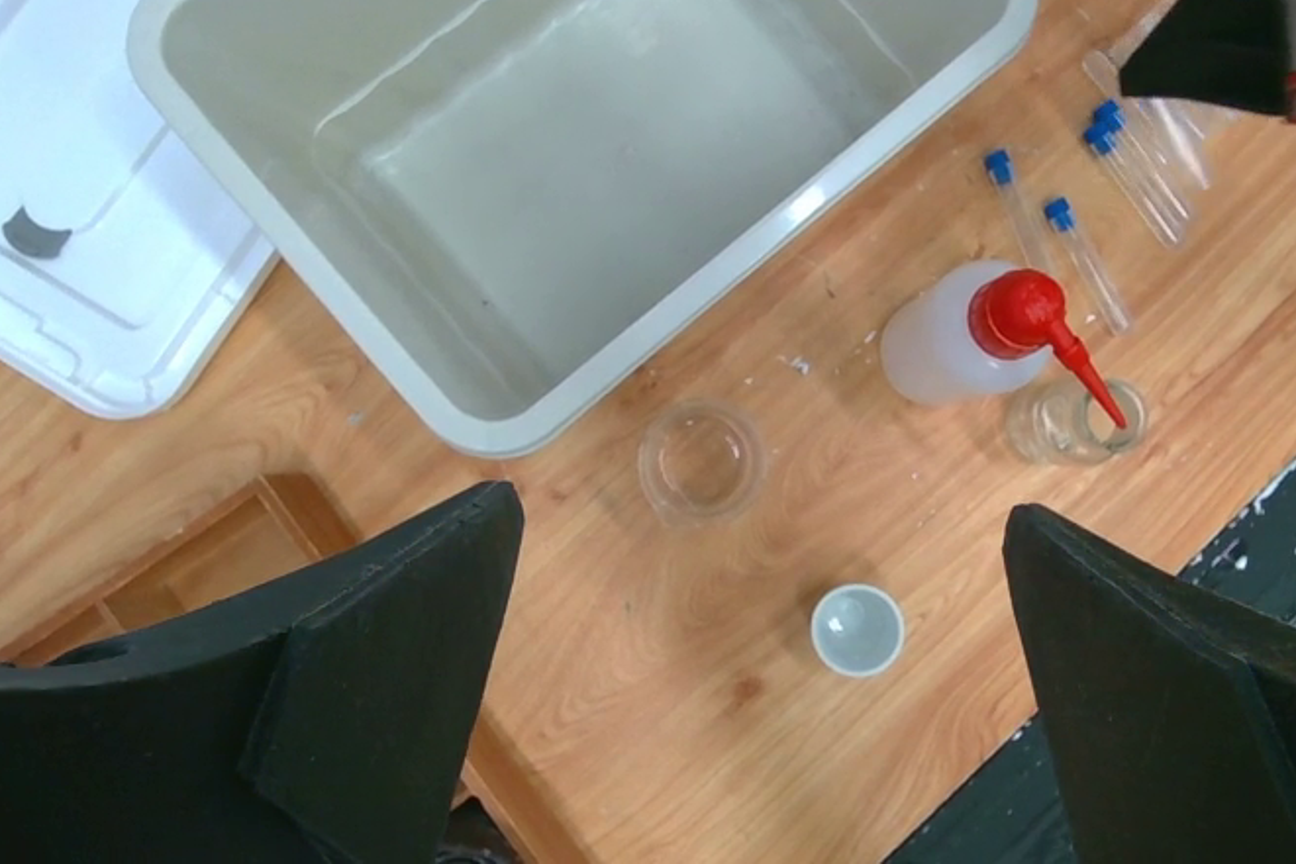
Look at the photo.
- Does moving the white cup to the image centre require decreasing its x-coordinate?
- Yes.
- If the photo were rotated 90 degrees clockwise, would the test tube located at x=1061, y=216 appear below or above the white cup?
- Below.
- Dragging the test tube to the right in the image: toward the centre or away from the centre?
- Away from the centre.
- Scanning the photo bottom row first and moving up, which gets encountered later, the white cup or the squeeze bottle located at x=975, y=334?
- The squeeze bottle.
